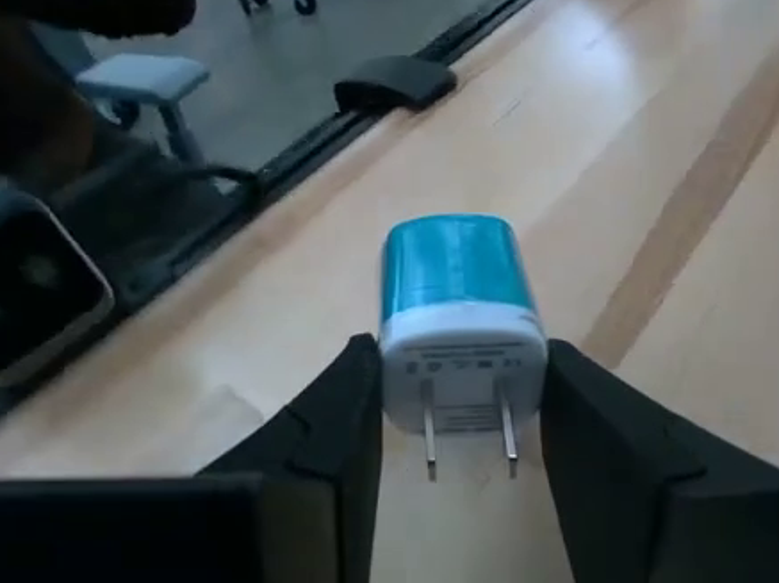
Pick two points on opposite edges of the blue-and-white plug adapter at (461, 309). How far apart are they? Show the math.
Actual span ≈ 4.2 cm
Opposite edges: (457, 214), (467, 433)
Span in the image = √((467 − 457)² + (433 − 214)²) = 219 px
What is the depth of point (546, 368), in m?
0.095
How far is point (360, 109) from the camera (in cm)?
26.2
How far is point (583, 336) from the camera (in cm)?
14.0
